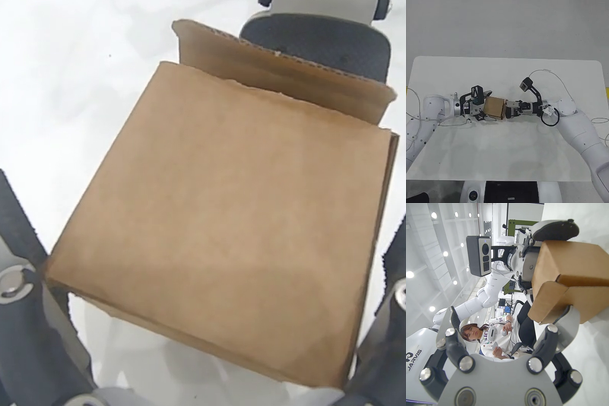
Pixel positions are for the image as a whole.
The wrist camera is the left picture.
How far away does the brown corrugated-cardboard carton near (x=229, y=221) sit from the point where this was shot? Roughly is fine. 0.10m.
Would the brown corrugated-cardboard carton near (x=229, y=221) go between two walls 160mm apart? Yes.
